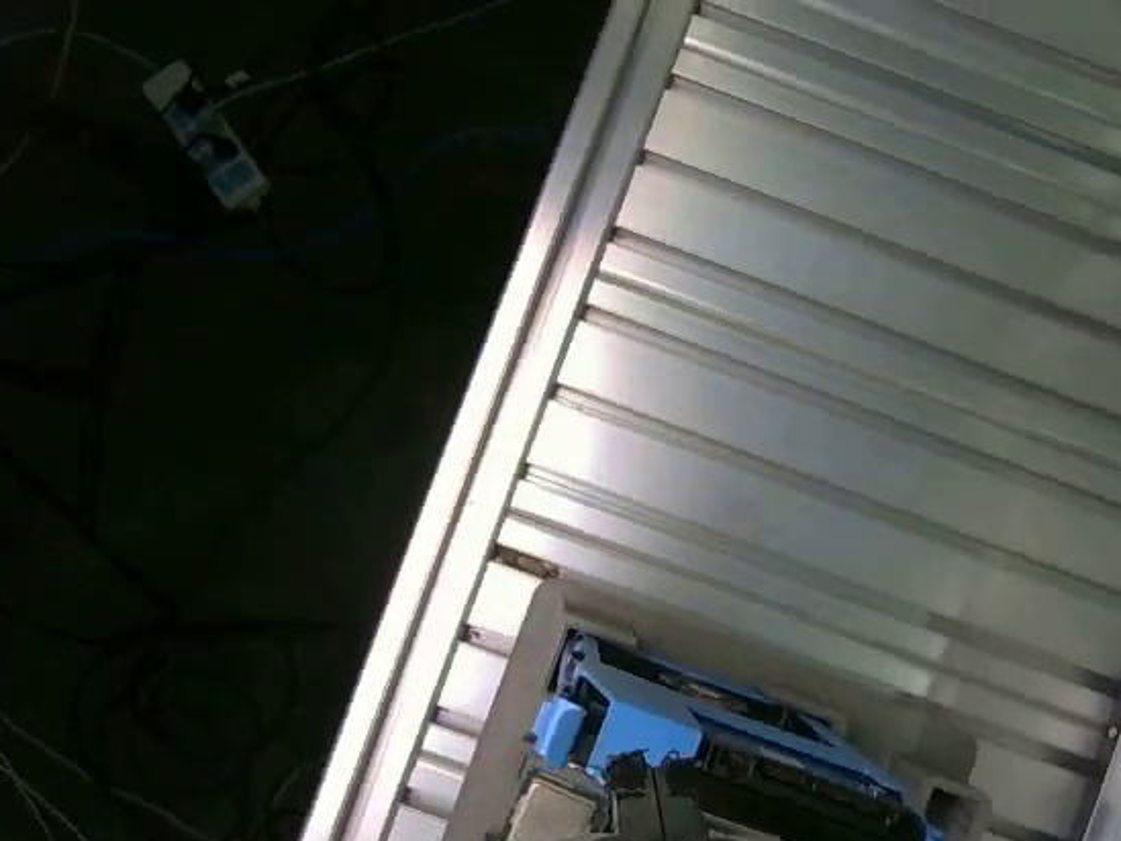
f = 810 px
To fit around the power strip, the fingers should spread 71 mm.
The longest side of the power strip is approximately 234 mm.
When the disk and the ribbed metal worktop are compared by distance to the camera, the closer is the disk.
